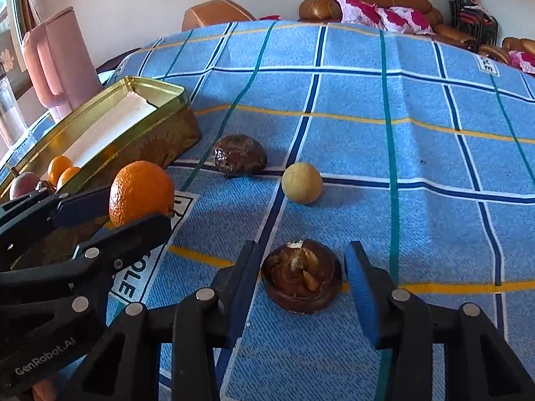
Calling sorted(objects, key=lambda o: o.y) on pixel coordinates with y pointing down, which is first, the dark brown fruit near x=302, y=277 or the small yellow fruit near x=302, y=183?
The small yellow fruit.

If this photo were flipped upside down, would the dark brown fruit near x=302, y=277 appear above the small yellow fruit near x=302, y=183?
Yes.

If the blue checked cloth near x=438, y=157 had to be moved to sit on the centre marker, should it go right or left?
Left.

